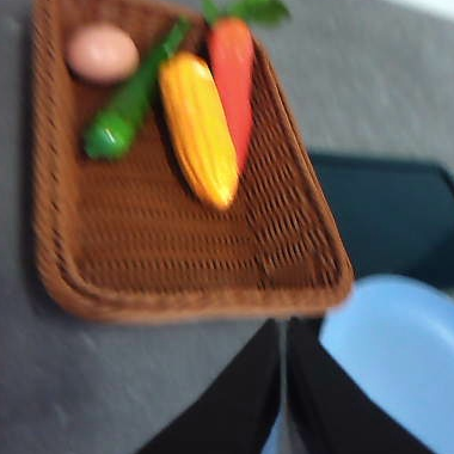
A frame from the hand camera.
Toward the red carrot: must the flat black tray at (400,220) shift left or right in the frame?
left
in this photo, which way does the corn have to slide to end up at the light-blue plate at (436,374): right or left?
right
The green vegetable and the brown wicker basket at (181,251): which one is farther from the gripper's fingertips?
the green vegetable
Is advancing the gripper 39 cm too little to take its fingertips up to the corn?
no
Picture-wise, is the corn up or down from the light-blue plate at (436,374)?
up
From the flat black tray at (400,220), which vertical direction in the image leads to the light-blue plate at (436,374)? Say up or down.
down
